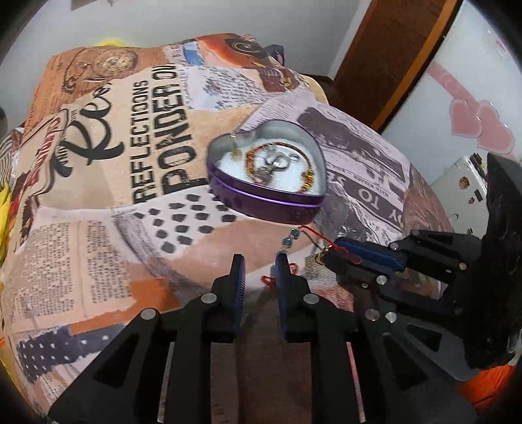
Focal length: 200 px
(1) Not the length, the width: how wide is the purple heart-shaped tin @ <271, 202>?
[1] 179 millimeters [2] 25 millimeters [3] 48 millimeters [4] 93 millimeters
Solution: [4] 93 millimeters
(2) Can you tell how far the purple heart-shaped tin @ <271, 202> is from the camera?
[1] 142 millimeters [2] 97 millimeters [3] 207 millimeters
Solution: [1] 142 millimeters
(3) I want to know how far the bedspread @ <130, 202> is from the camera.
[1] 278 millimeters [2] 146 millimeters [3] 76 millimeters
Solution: [2] 146 millimeters
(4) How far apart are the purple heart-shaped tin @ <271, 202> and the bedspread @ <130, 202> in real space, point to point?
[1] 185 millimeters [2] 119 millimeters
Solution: [2] 119 millimeters
